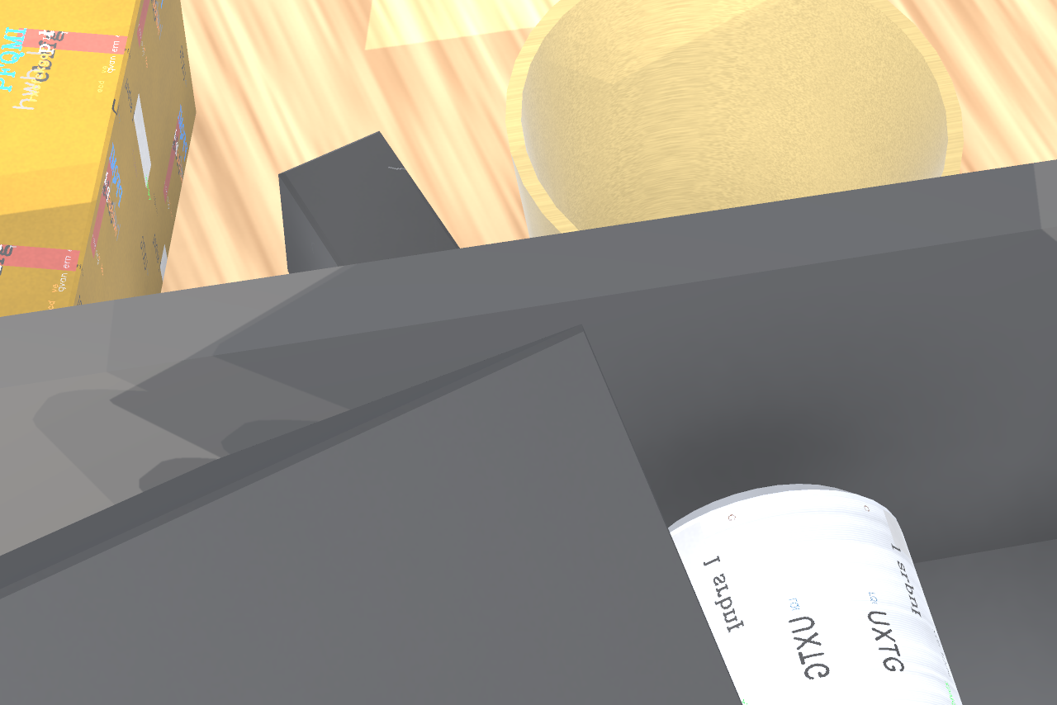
Out of the point at [646, 472] and the point at [140, 547], closest to the camera is the point at [140, 547].
The distance between the camera and the point at [821, 187] comes out to 20.0 inches.
As far as I can tell, the point at [680, 395] is 16.5 inches from the camera.
Of the point at [403, 367] and the point at [1051, 147], the more remote from the camera is the point at [1051, 147].
